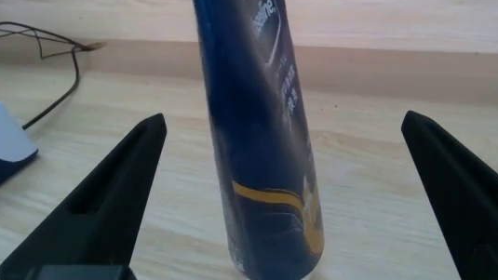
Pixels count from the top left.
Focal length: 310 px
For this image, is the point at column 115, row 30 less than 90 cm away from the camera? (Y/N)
Y
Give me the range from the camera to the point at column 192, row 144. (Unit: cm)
32.8
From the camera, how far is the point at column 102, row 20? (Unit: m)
0.620
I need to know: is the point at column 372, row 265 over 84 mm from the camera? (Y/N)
Y
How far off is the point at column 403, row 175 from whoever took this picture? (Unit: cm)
25.4
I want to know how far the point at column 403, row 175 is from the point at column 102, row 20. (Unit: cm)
62.3
